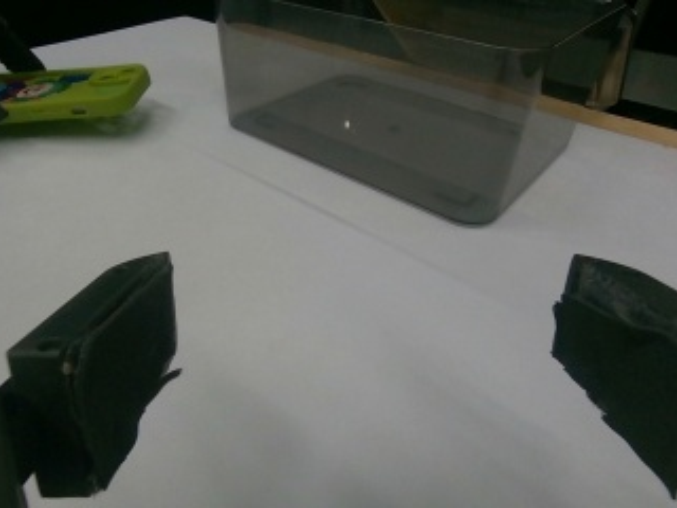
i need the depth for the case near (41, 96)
324 millimetres
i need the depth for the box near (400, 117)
257 millimetres
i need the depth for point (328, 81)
276 millimetres
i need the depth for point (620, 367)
76 millimetres
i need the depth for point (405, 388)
184 millimetres
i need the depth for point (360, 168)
293 millimetres
